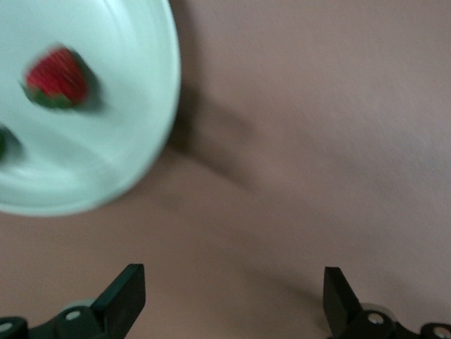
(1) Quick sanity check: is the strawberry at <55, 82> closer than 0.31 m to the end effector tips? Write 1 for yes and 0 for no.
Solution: 1
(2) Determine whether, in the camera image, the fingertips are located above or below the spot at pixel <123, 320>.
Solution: The fingertips appear above the spot at pixel <123, 320> in the camera image.
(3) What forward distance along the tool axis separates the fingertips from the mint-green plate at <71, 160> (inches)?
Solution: Estimated 1.9 in.
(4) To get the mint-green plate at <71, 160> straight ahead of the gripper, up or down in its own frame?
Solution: Go up.
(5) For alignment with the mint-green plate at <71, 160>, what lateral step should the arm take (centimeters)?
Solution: Close to 11.4 cm to the left.
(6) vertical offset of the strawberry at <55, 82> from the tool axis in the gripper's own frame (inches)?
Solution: Move the gripper 4.3 in up.
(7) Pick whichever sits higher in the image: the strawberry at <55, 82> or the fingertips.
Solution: In the image, the strawberry at <55, 82> appears higher than the fingertips.
